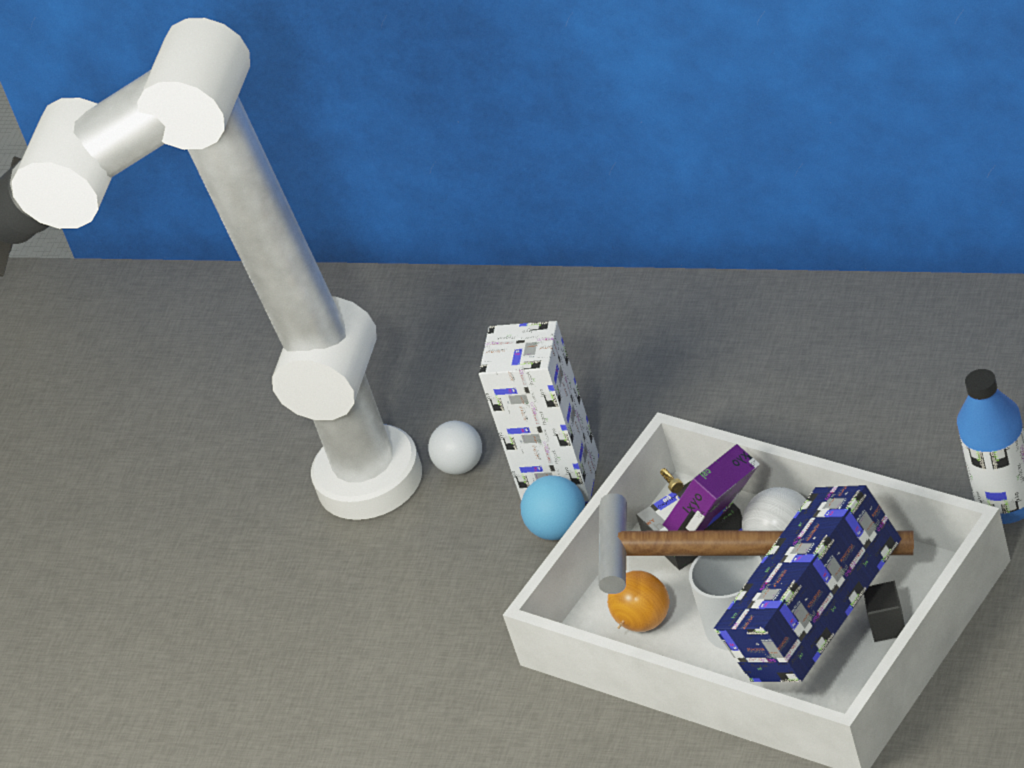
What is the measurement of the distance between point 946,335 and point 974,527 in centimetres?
36.8

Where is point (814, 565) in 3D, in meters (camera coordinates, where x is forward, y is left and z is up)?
(3.857, -0.290, -0.174)

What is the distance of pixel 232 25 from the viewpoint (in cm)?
460.3

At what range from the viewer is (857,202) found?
14.872 feet

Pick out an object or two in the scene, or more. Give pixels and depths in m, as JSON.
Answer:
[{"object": "hammer", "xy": [679, 543], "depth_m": 3.950}]

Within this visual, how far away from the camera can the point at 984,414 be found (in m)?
3.940

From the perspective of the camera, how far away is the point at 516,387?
4082mm

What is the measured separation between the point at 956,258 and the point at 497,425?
0.696 metres

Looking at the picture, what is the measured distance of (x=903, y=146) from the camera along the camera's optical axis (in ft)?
14.608

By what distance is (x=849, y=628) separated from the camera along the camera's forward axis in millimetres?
3971

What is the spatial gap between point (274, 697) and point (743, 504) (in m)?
0.518

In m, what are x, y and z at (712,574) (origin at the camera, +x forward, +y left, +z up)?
(4.003, -0.199, -0.189)

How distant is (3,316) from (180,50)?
2.700 feet

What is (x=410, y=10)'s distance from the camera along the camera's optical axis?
451.0cm

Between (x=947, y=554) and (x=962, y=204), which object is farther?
(x=962, y=204)

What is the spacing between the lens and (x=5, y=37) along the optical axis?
15.483ft

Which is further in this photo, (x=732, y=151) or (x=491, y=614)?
(x=732, y=151)

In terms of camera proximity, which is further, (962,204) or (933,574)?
(962,204)
